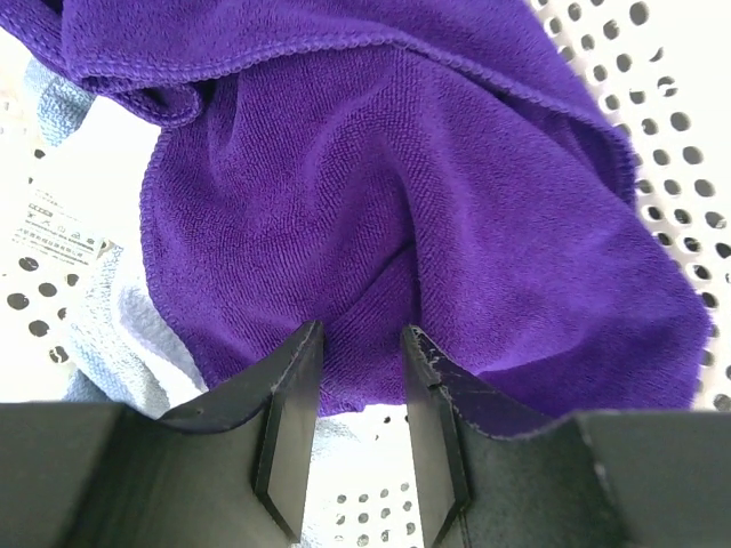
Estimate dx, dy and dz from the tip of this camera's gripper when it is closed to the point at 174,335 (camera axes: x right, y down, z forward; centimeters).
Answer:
(-6.7, 0.1, 0.9)

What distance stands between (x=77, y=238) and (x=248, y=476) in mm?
153

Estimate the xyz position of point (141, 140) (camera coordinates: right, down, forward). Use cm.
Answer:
(-8.3, -5.0, 16.2)

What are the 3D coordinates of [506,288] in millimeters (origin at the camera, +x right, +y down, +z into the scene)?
(47, 3, 151)

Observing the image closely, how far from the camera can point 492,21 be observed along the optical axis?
14.5 cm

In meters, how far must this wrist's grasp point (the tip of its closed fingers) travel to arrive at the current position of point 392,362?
0.014

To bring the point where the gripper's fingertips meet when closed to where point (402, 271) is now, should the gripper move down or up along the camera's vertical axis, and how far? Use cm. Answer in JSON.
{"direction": "up", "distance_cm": 2.2}

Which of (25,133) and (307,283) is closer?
(307,283)

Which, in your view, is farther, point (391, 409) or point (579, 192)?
point (391, 409)

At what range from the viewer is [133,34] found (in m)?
0.137

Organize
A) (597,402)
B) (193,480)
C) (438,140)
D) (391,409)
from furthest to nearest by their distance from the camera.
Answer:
(391,409), (597,402), (438,140), (193,480)

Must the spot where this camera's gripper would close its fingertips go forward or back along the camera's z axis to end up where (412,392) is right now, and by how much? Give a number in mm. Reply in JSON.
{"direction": "back", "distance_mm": 30}

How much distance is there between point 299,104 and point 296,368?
8.1cm

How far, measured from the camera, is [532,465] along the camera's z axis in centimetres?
4.3

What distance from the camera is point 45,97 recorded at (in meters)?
0.173

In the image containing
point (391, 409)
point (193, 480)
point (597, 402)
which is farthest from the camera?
point (391, 409)

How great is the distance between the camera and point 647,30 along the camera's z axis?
12.9 cm

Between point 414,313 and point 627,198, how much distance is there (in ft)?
0.294

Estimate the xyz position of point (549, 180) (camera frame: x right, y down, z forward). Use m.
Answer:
(0.060, -0.032, 0.145)

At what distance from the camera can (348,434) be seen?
0.680 ft

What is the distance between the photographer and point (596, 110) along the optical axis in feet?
0.496

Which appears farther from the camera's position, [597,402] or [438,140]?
[597,402]

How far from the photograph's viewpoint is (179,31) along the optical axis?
0.455 feet

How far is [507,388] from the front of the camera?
167mm

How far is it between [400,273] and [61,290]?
12.7cm

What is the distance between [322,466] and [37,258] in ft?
0.467

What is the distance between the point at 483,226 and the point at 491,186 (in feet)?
0.043
